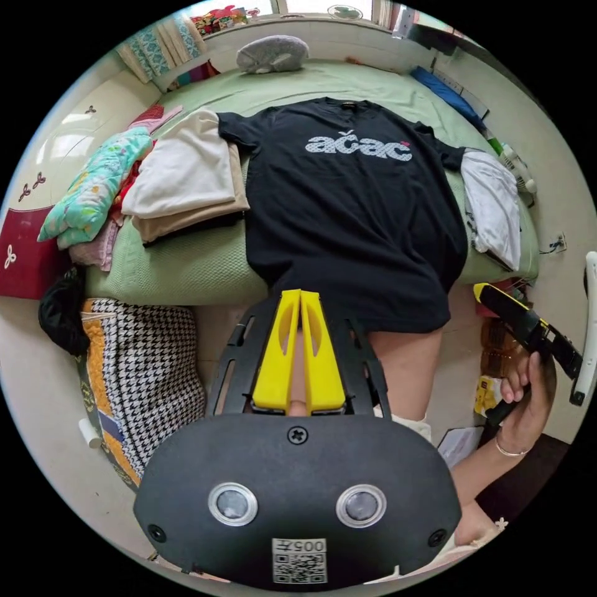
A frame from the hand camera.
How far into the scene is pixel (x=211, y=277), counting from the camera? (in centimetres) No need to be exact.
38 cm
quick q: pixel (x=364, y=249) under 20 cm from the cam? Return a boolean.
false
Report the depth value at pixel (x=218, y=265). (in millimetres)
370 mm
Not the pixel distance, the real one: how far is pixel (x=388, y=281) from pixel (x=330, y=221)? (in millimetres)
175 mm
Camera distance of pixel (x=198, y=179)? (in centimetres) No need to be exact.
29 cm
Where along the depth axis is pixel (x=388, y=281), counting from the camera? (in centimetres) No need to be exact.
32 cm
